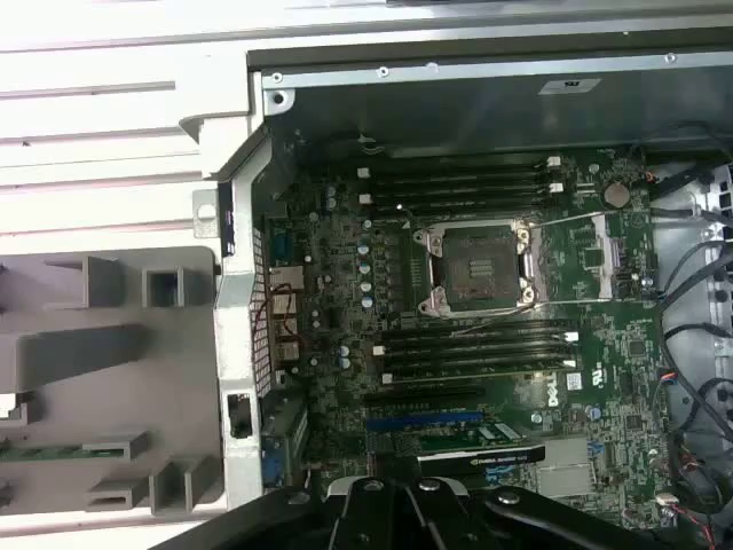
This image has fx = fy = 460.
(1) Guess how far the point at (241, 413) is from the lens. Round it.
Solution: The range from the camera to the point at (241, 413) is 20cm.
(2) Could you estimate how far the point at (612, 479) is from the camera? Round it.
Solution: In this image, the depth of the point at (612, 479) is roughly 36cm.
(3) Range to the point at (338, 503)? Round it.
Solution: Judging by eye, the point at (338, 503) is 11cm from the camera.
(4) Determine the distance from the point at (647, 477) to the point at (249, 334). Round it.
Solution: The actual distance between the point at (647, 477) and the point at (249, 334) is close to 34cm.
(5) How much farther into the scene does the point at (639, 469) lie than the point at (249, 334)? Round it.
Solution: The depth of the point at (639, 469) minus the depth of the point at (249, 334) comes out to 15cm.
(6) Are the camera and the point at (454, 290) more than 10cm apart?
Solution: Yes
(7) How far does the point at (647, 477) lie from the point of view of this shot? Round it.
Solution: In this image, the depth of the point at (647, 477) is roughly 36cm.
